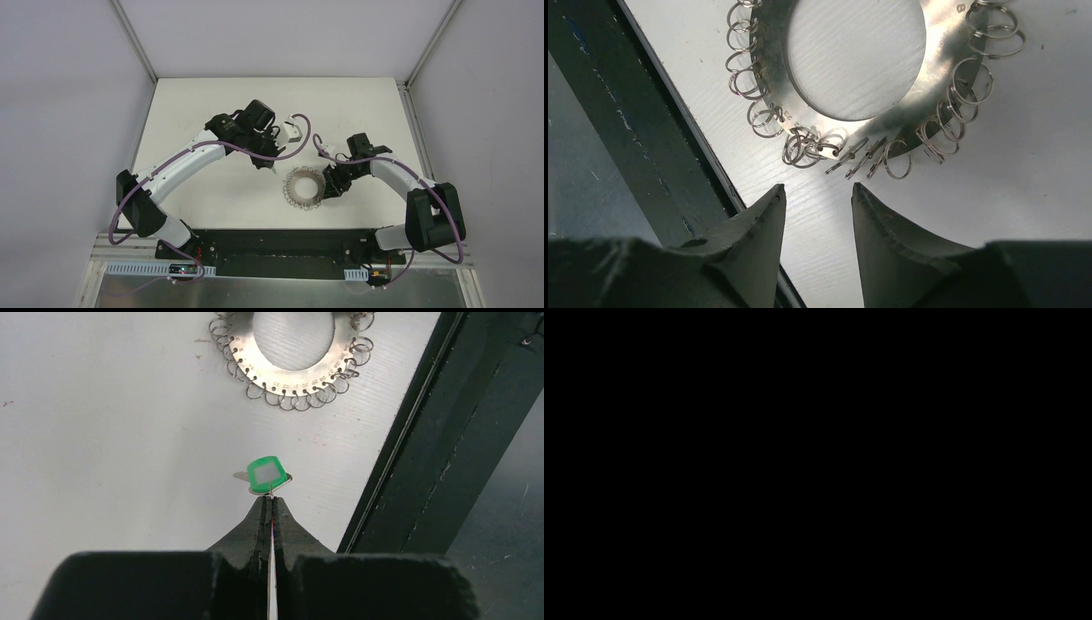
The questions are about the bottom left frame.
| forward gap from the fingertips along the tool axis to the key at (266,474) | 22 mm |
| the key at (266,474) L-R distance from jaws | 4 mm to the left |
